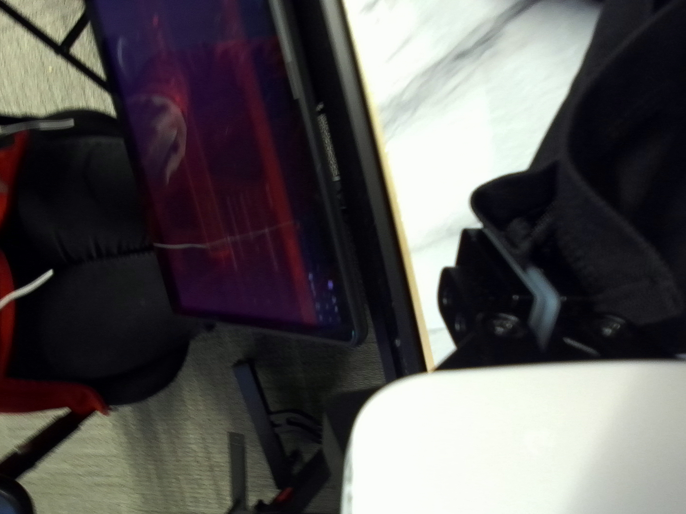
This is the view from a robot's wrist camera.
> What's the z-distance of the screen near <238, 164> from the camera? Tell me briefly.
The z-distance from the camera to the screen near <238, 164> is 278 mm.
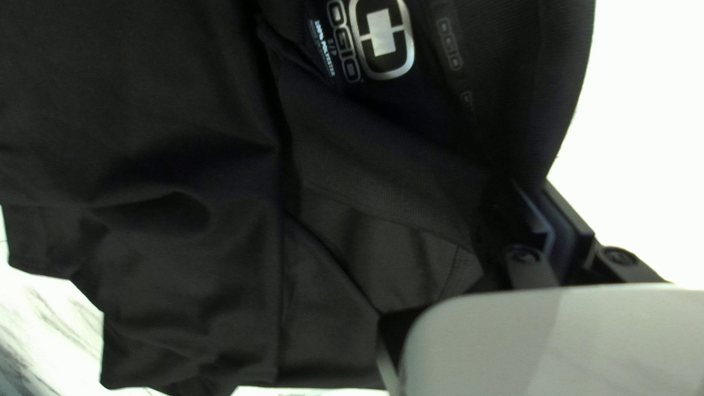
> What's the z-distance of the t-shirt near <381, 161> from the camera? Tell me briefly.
The z-distance from the camera to the t-shirt near <381, 161> is 166 mm.
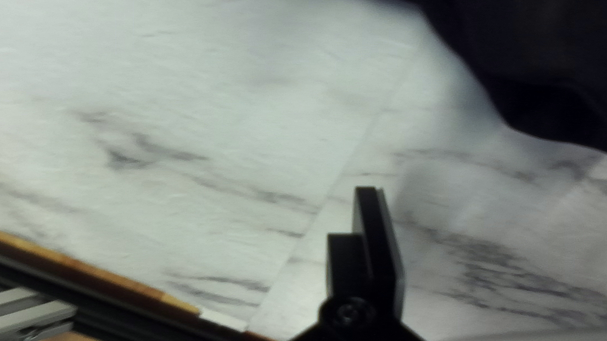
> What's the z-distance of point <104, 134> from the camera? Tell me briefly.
The z-distance from the camera to point <104, 134> is 218 mm.
